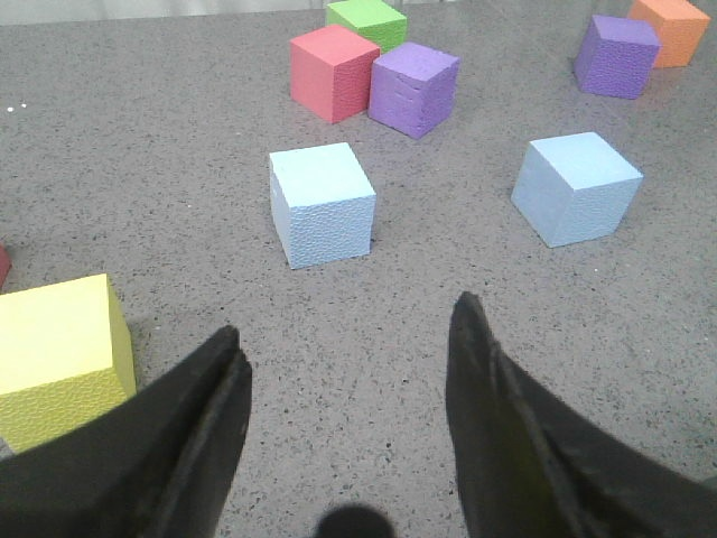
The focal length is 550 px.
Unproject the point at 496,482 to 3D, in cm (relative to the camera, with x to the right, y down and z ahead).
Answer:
(2.3, 4.0, 9.2)

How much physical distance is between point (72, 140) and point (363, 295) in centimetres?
29.8

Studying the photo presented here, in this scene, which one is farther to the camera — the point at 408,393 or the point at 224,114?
the point at 224,114

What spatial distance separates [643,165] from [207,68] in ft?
1.46

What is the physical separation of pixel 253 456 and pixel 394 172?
0.884 feet

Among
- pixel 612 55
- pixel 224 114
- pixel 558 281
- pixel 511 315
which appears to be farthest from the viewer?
pixel 612 55

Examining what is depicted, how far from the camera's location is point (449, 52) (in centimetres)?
64.8

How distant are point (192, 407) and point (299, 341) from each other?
0.27 m

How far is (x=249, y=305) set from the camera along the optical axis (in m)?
0.37

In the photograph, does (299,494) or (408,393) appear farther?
(408,393)

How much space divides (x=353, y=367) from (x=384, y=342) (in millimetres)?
28

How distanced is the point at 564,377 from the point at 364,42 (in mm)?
344

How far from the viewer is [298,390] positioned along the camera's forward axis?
326 millimetres

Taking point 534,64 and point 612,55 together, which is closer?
point 612,55

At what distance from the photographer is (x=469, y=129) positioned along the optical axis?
0.54 meters

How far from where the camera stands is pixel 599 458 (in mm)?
72

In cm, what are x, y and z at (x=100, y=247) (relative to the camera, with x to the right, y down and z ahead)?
(-18.5, 0.2, 39.5)

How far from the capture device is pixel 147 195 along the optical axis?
43.8cm

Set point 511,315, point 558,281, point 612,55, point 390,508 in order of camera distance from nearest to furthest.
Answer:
point 390,508
point 511,315
point 558,281
point 612,55

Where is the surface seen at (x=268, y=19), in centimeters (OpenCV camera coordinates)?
(-11.2, -27.5, 67.8)

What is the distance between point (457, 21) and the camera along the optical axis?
70.8 centimetres

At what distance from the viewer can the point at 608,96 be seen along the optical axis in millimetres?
595

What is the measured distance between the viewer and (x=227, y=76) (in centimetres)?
57.6
